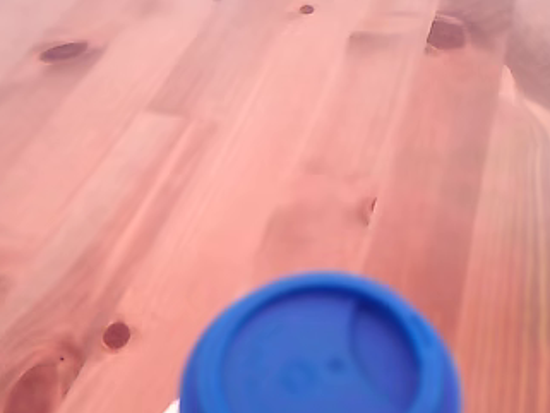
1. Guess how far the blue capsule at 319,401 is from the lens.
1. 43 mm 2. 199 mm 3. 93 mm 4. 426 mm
3.
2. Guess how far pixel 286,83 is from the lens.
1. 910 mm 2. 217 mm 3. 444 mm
3.
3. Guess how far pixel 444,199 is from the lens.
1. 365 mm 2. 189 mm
1.
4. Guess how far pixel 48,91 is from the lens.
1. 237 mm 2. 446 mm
2.
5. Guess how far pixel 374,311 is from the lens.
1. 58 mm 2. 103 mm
2.
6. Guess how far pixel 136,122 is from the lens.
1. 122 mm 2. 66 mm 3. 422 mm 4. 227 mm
3.
